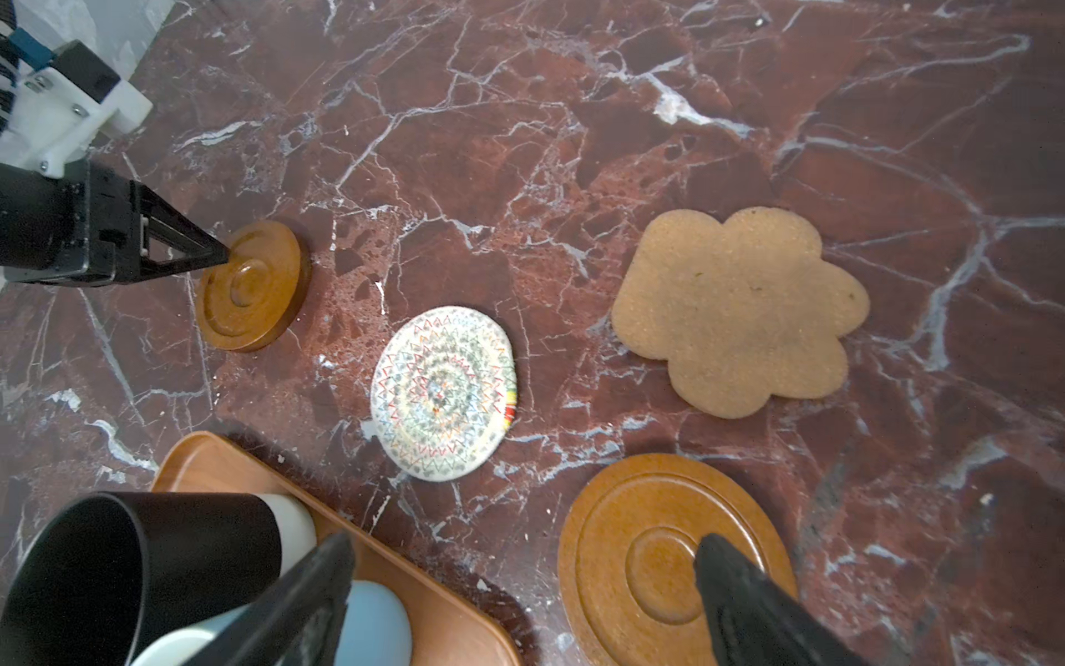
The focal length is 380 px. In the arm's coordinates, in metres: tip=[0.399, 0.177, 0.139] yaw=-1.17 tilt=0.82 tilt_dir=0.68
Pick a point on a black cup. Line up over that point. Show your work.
Black cup: at (120, 588)
Going straight down, the gripper lands at: (576, 504)
Offset right in the picture ≈ -0.241 m
Offset up in the picture ≈ -0.040 m
Picture right, in the arm's axes = (cos(yaw), sin(yaw)) = (cos(-1.17), sin(-1.17)) = (0.390, -0.921)
Picture up, in the arm's axes = (-sin(yaw), cos(yaw)) = (0.921, 0.390)
Move = offset right × picture right + offset up × picture up = -0.241 × (0.390, -0.921) + (-0.040) × (0.921, 0.390) = (-0.131, 0.206) m
Goal = tip + move = (0.399, 0.177) + (-0.131, 0.206) = (0.268, 0.383) m
Length of the move = √((-0.131)² + 0.206²) = 0.244 m
Lined up to begin with (within 0.02 m)? 0.244 ≥ 0.02, so no
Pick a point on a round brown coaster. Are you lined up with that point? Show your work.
Round brown coaster: at (660, 500)
Going straight down, the gripper lands at: (576, 504)
Offset right in the picture ≈ 0.043 m
Offset up in the picture ≈ 0.001 m
Picture right, in the arm's axes = (cos(yaw), sin(yaw)) = (cos(-1.17), sin(-1.17)) = (0.390, -0.921)
Picture up, in the arm's axes = (-sin(yaw), cos(yaw)) = (0.921, 0.390)
Move = offset right × picture right + offset up × picture up = 0.043 × (0.390, -0.921) + 0.001 × (0.921, 0.390) = (0.018, -0.039) m
Goal = tip + move = (0.399, 0.177) + (0.018, -0.039) = (0.417, 0.138) m
Length of the move = √(0.018² + (-0.039)²) = 0.043 m
Lined up (within 0.02 m)? 0.043 ≥ 0.02, so no
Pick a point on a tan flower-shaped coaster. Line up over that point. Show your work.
Tan flower-shaped coaster: at (734, 303)
Going straight down, the gripper lands at: (576, 504)
Offset right in the picture ≈ 0.094 m
Offset up in the picture ≈ 0.098 m
Picture right, in the arm's axes = (cos(yaw), sin(yaw)) = (cos(-1.17), sin(-1.17)) = (0.390, -0.921)
Picture up, in the arm's axes = (-sin(yaw), cos(yaw)) = (0.921, 0.390)
Move = offset right × picture right + offset up × picture up = 0.094 × (0.390, -0.921) + 0.098 × (0.921, 0.390) = (0.127, -0.048) m
Goal = tip + move = (0.399, 0.177) + (0.127, -0.048) = (0.526, 0.129) m
Length of the move = √(0.127² + (-0.048)²) = 0.136 m
Lined up to begin with (within 0.02 m)? 0.136 ≥ 0.02, so no
